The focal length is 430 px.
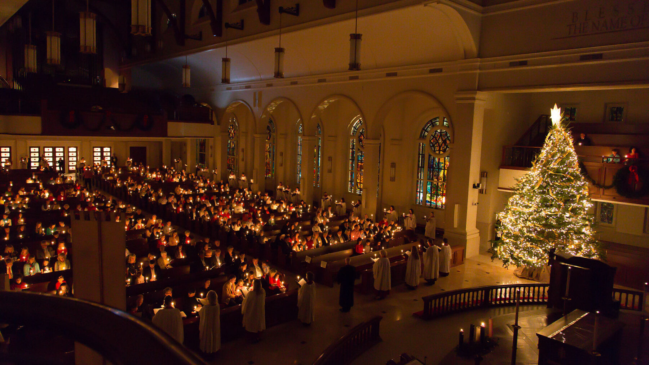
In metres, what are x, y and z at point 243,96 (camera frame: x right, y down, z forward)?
(-4.61, -4.93, 24.75)

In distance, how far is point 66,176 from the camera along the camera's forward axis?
77.4ft

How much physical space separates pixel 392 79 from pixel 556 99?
19.2 feet

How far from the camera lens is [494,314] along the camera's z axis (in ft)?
31.8

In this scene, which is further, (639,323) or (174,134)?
(174,134)

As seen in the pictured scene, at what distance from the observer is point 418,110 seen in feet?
61.3

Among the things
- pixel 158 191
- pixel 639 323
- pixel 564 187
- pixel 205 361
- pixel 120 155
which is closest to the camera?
pixel 205 361

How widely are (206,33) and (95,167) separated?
12.5 meters

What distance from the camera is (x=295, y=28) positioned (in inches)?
646

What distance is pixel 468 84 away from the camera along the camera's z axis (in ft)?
47.0

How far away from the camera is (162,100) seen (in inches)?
1136

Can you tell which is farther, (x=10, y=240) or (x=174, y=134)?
(x=174, y=134)

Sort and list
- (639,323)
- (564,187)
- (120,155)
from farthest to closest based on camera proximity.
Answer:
1. (120,155)
2. (564,187)
3. (639,323)

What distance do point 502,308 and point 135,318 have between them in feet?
34.9

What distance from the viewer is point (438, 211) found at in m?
18.3

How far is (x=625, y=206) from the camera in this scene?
1359cm

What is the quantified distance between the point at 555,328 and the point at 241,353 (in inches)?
210

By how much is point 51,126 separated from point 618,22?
69.7 ft

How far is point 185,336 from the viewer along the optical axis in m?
7.95

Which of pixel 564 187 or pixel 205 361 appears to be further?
pixel 564 187

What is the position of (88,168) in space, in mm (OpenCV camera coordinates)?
(-12992, -754, 23812)

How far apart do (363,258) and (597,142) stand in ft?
26.6

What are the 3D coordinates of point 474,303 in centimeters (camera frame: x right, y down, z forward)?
(355, 286, 1022)
